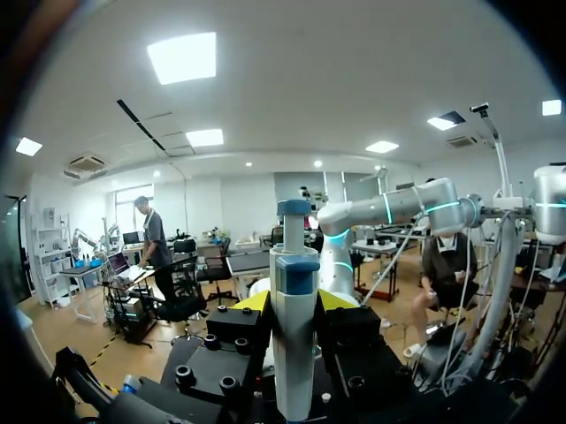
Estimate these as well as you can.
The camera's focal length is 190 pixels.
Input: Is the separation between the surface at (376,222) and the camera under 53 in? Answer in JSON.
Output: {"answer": true}
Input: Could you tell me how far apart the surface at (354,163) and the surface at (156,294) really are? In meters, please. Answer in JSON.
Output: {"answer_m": 5.733}
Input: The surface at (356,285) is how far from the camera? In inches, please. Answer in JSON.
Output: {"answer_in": 105.3}
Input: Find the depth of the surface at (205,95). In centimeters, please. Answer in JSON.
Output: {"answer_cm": 159.5}
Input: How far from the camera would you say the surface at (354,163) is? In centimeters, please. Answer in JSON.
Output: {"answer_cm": 506.1}
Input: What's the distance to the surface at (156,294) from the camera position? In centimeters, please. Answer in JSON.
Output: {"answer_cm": 246.4}
